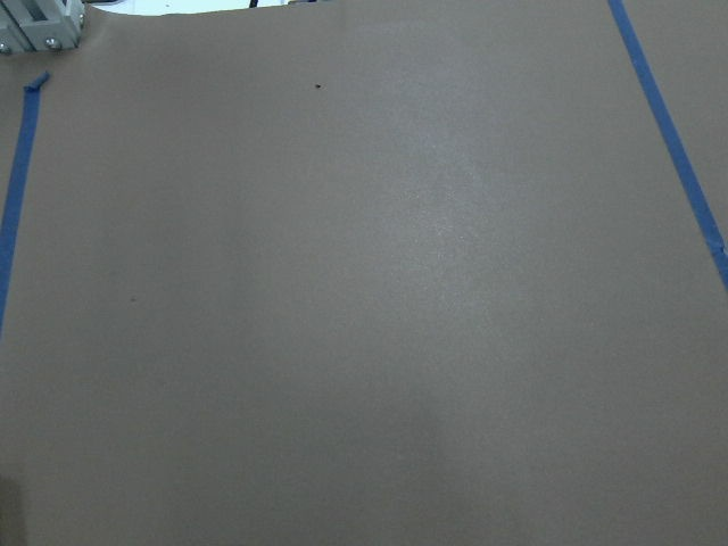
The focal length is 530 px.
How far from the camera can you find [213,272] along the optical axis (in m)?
0.29

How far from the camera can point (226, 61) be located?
0.35m

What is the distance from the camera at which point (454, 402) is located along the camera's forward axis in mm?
262

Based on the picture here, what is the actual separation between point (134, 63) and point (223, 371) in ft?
0.74

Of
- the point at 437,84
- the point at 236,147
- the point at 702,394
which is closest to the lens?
the point at 702,394

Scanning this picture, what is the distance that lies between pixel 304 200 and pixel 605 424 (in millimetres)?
199

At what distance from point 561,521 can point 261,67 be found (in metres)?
0.32

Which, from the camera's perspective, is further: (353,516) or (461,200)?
(461,200)

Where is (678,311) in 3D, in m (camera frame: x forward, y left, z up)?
(0.281, -0.167, -0.021)

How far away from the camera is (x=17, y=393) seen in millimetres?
261

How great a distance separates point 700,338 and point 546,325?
0.262 feet

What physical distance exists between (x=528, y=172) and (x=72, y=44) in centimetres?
31.0

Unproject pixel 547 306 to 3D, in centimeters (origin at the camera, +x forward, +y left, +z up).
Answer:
(28.2, -9.8, -1.9)

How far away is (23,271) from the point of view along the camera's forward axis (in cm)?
29.0

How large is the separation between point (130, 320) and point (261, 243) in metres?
0.08

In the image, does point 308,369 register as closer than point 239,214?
Yes

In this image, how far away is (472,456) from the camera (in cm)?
25.2

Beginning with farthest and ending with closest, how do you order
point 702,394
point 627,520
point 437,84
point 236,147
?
1. point 437,84
2. point 236,147
3. point 702,394
4. point 627,520

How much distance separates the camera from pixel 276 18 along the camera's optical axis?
0.37 m

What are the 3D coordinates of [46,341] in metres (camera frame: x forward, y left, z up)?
(0.273, 0.166, -0.037)

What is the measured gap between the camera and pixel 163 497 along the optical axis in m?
0.24

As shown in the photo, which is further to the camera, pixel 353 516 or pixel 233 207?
pixel 233 207

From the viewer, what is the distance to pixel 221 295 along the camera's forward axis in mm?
284
